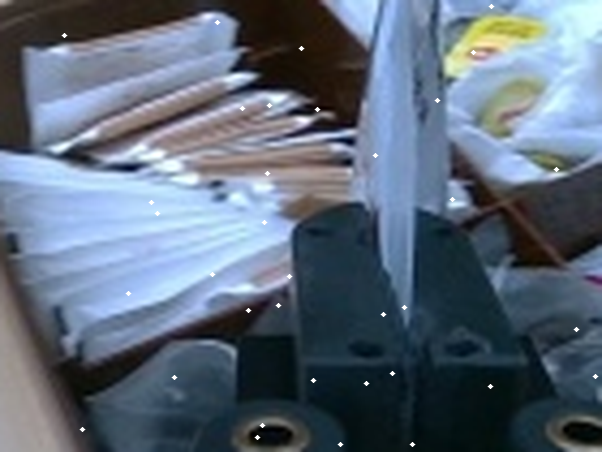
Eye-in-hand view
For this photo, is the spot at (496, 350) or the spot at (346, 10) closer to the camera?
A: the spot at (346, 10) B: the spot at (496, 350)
B: the spot at (496, 350)
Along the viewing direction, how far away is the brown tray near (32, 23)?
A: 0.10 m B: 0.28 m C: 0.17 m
B: 0.28 m
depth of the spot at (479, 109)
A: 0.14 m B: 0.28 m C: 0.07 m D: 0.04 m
B: 0.28 m
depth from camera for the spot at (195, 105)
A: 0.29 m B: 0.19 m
A: 0.29 m
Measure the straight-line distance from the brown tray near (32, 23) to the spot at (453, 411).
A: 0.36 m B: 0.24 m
B: 0.24 m
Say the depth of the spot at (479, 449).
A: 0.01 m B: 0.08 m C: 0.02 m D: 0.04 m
B: 0.08 m
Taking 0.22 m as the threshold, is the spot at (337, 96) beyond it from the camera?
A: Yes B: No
A: Yes
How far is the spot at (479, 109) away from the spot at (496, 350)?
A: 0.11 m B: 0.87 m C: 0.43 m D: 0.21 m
D: 0.21 m
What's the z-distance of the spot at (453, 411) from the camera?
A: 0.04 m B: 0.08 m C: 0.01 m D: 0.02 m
B: 0.08 m
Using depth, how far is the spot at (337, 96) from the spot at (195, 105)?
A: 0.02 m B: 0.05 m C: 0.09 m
B: 0.05 m
